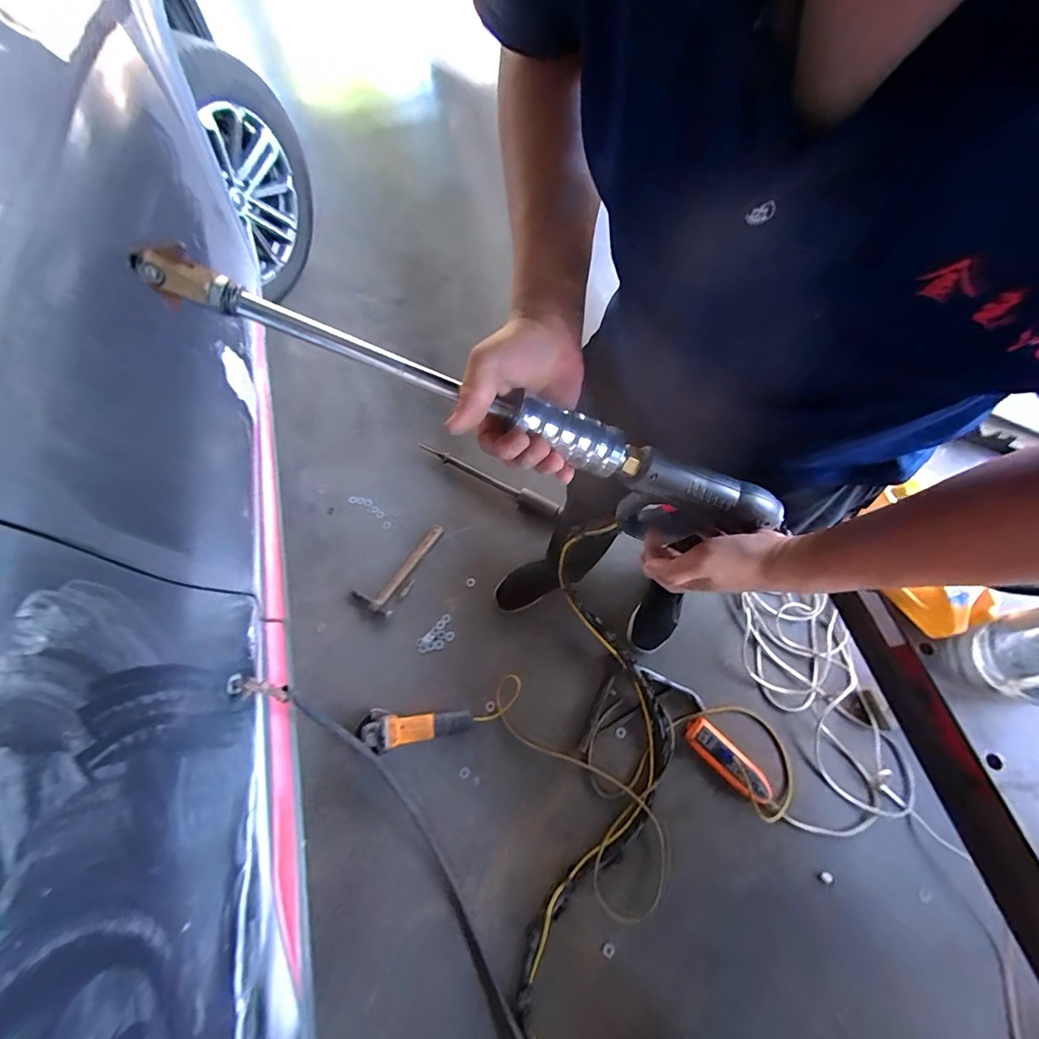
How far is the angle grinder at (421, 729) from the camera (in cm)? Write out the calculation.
Opposite edges: (358, 727), (470, 729)
Real span across the line of sight ≈ 28.1 cm
Span in pixels = √((470 − 358)² + (729 − 727)²) = 112 px
Focal length ≈ 440 px
Distance = focal length × real span / span in pixels = 440 × 28.1 / 112 = 110.4 cm
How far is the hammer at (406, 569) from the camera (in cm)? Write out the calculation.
Opposite edges: (353, 601), (444, 529)
Real span across the line of sight ≈ 34.1 cm
Span in pixels = √((444 − 353)² + (601 − 529)²) = 116 px
Distance = focal length × real span / span in pixels = 440 × 34.1 / 116 = 129.3 cm
